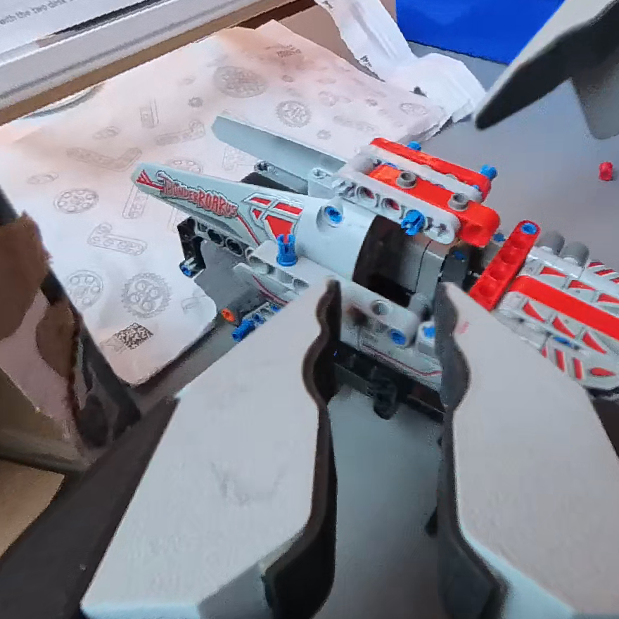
Operator: What is the distance between the camera and the spot at x=345, y=94?
Robot: 34.4 cm
Operator: how much further is the spot at x=63, y=13 than the spot at x=511, y=300 from the cam
Robot: 11.5 cm
Operator: which is nearer, the spot at x=356, y=58 or the spot at x=8, y=569
Robot: The spot at x=8, y=569
